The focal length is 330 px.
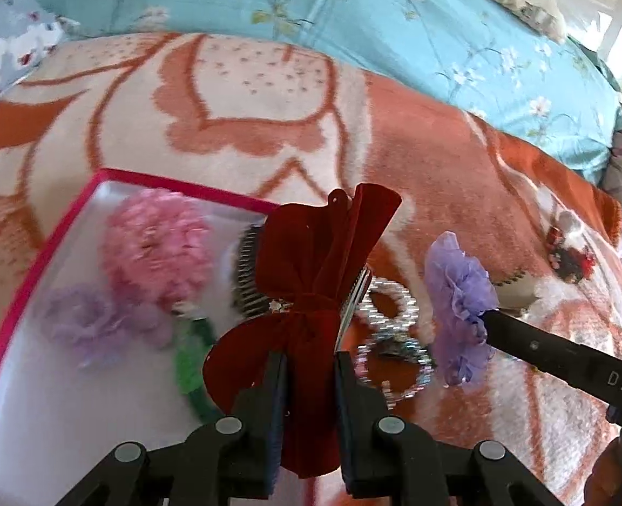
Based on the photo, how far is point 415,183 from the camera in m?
0.413

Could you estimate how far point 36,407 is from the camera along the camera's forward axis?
0.140 m

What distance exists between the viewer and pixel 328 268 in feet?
0.447

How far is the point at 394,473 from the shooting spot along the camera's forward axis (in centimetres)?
6.1

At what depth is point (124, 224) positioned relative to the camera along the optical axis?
0.698 ft

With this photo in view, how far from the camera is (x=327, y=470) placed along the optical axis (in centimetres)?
10.4

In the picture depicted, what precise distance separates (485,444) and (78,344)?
0.710 ft

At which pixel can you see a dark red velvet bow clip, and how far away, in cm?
(324, 267), 13.7 cm

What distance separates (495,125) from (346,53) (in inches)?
13.29

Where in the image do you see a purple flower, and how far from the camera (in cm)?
(92,321), 17.8 cm

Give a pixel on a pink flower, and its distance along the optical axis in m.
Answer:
(157, 246), 0.210 m

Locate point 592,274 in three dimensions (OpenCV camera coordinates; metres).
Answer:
(0.465, 0.025, 0.404)

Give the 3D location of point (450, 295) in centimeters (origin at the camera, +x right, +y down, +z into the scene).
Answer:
(7.3, 2.2, 16.2)

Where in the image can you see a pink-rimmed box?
(63,426)

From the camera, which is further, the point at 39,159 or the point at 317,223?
the point at 39,159

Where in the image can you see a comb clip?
(245, 277)

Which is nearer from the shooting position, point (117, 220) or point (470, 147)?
point (117, 220)

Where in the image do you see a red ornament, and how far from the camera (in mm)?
(567, 255), 371 mm

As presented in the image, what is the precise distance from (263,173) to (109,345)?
234mm

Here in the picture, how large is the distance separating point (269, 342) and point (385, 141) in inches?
15.55

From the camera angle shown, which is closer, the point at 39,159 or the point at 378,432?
the point at 378,432

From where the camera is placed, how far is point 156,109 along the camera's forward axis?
347 millimetres

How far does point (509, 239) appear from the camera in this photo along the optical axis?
384 mm
